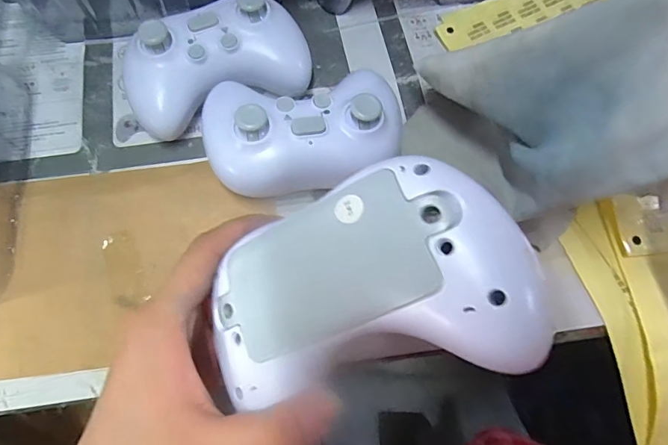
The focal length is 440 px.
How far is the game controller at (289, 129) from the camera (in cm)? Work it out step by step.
Endpoints: (202, 142), (401, 125)
Actual span ~ 11.2 cm
Span in pixels = sqrt((401 - 202)**2 + (142 - 125)**2) = 200 px
Distance from the camera = focal length * actual span / span in pixels = 440 * 11.2 / 200 = 24.6 cm
